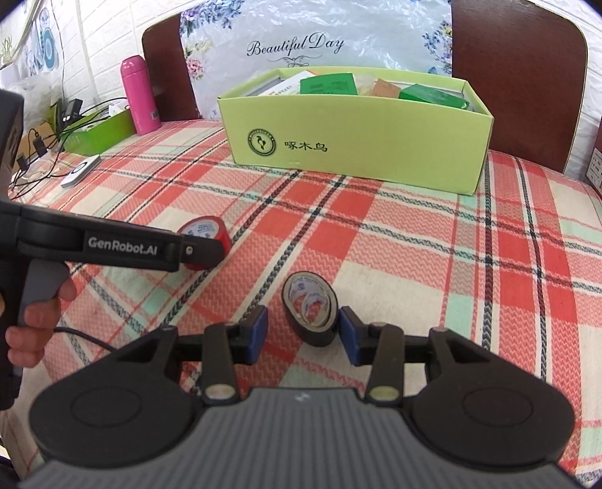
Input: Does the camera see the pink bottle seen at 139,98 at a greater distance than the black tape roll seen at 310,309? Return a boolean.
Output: True
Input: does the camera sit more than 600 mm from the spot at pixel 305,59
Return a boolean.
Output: False
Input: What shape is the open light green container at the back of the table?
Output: It is a rectangular box with an open top.
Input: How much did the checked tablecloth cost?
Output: I can't tell from the photo.
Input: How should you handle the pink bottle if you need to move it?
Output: Grip it gently around its body and keep it upright so it doesn't tip or spill.
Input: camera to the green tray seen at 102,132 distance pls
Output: 484 mm.
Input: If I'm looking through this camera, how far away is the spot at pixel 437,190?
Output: 256 mm.
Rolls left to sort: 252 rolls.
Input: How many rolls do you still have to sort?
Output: I still have 252 rolls left to sort.
